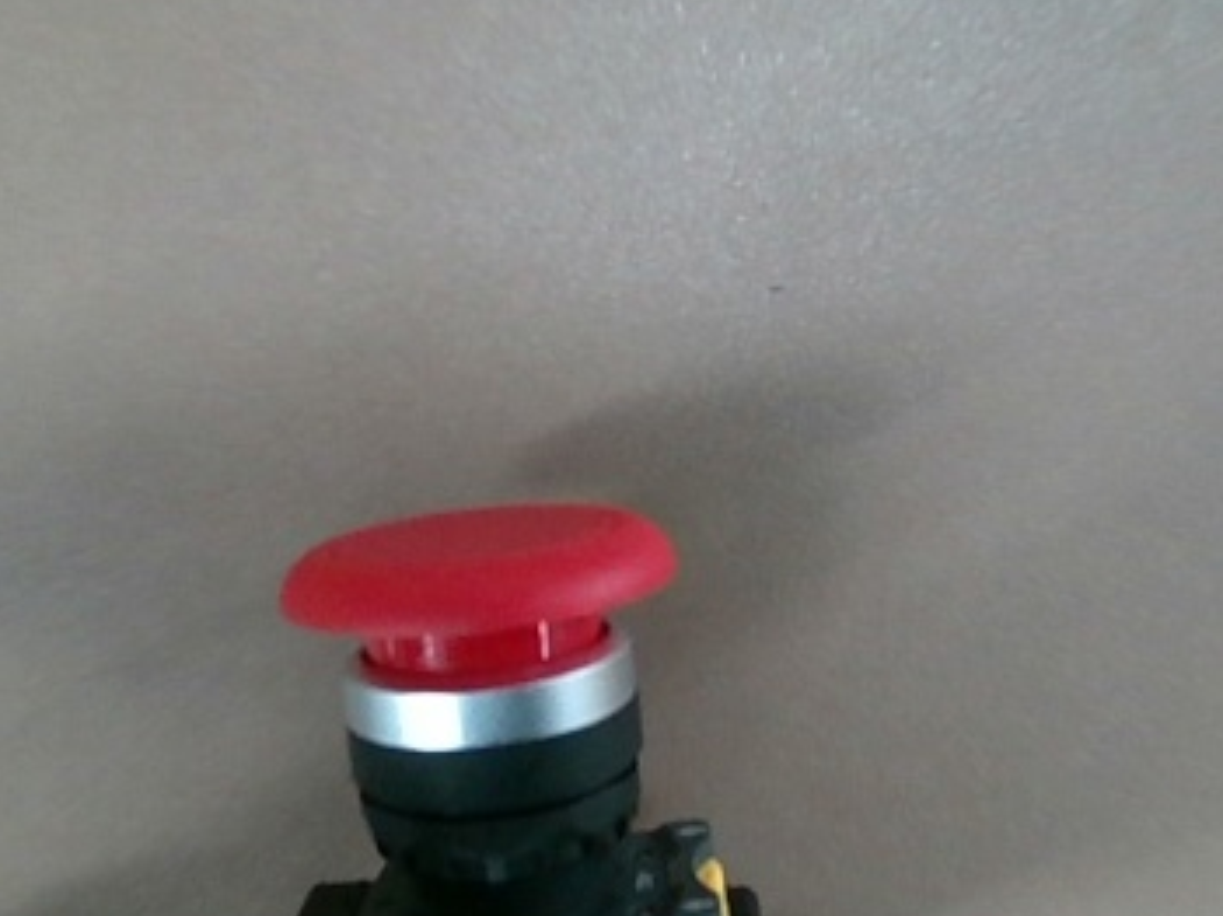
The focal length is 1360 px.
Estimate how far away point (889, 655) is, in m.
0.17
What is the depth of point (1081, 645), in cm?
16.9
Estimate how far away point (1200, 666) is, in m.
0.17
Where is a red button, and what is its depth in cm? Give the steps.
Location: (497, 596)
Edge pixels: (294, 618), (672, 574)
Span in pixels = sqrt((672 - 294)^2 + (618 - 574)^2) = 381 px
Actual span ≈ 3.7 cm
Distance = focal length * actual span / span in pixels = 1360 * 3.7 / 381 = 13.2 cm
